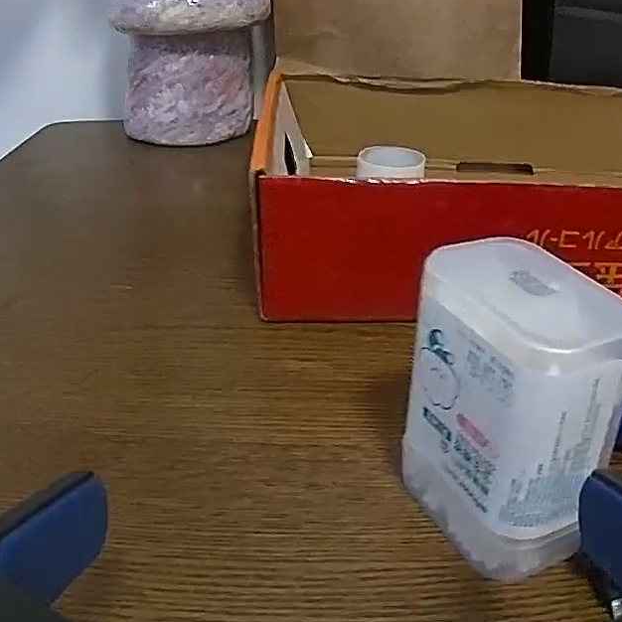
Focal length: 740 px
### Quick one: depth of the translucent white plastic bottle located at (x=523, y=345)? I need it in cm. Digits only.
17.6

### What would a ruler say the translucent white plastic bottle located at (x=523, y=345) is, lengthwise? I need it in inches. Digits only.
3.8

